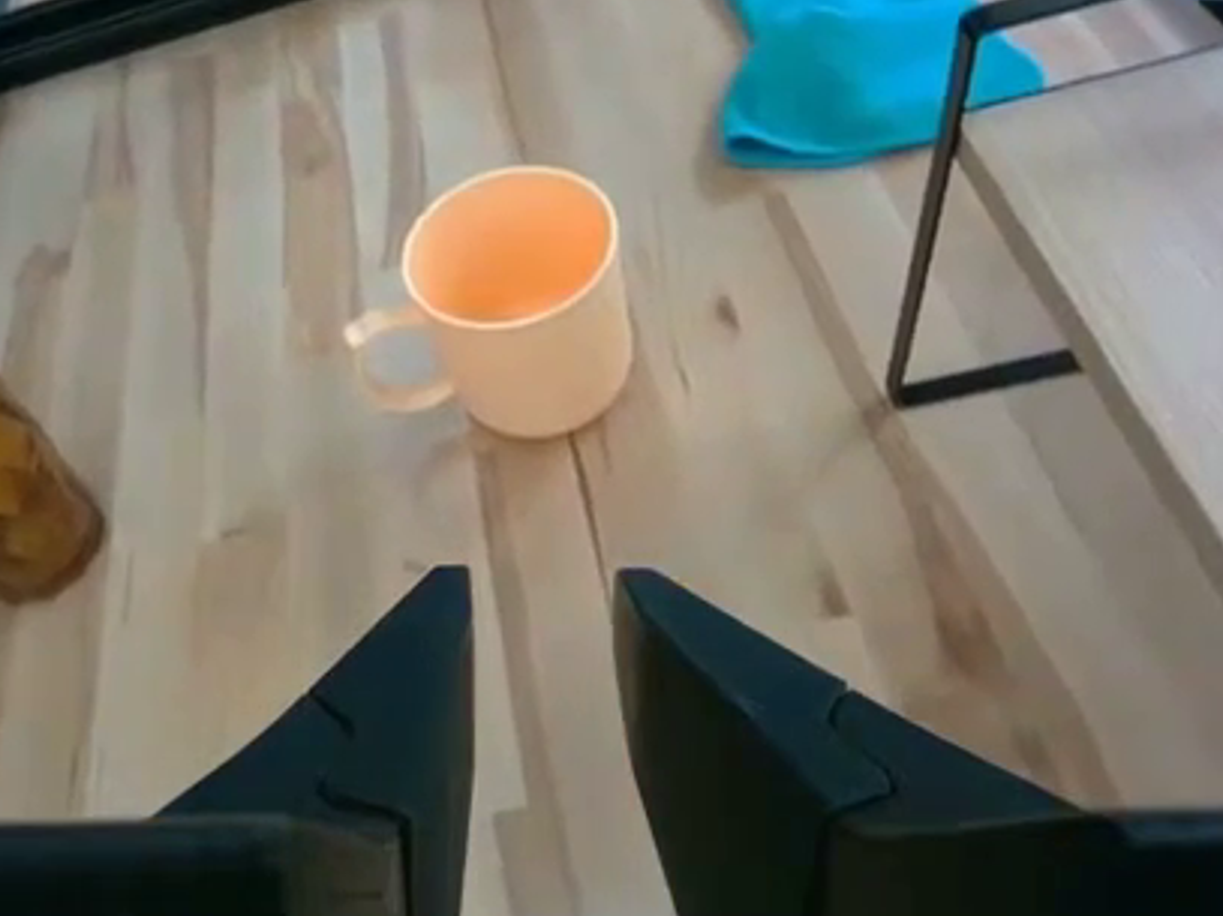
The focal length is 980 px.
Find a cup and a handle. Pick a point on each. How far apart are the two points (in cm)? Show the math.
Cup: pixel (515, 277), depth ≈ 43.4 cm
Handle: pixel (380, 322), depth ≈ 39.2 cm
Gap across the image ≈ 6.1 cm
Depth gap = 43.4 − 39.2 = 4.2 cm
Total distance = √(gap across the image² + depth gap²) = √(6.1² + 4.2²) = 7.4 cm
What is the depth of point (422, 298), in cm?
37.6
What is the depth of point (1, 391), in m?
0.396
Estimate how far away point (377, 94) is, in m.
0.606
